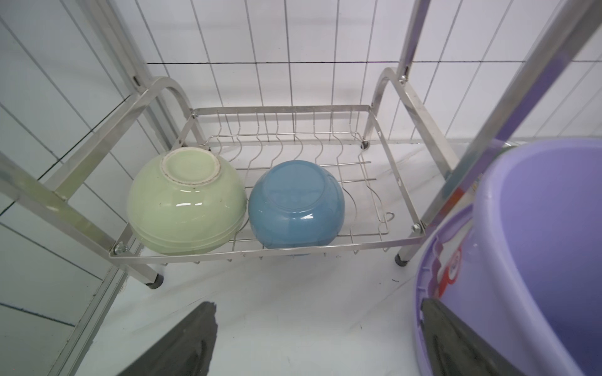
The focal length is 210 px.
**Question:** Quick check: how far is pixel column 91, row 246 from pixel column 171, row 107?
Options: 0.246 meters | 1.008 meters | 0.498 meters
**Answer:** 0.246 meters

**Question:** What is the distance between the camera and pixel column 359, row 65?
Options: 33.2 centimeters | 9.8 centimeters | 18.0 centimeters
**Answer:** 33.2 centimeters

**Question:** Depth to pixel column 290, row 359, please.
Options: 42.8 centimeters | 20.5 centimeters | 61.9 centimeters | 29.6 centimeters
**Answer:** 20.5 centimeters

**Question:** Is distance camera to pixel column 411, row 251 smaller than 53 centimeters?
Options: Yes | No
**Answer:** Yes

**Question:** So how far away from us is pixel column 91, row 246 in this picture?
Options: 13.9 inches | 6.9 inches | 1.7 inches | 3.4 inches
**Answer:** 6.9 inches

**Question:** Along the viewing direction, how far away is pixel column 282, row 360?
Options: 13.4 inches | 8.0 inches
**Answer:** 8.0 inches

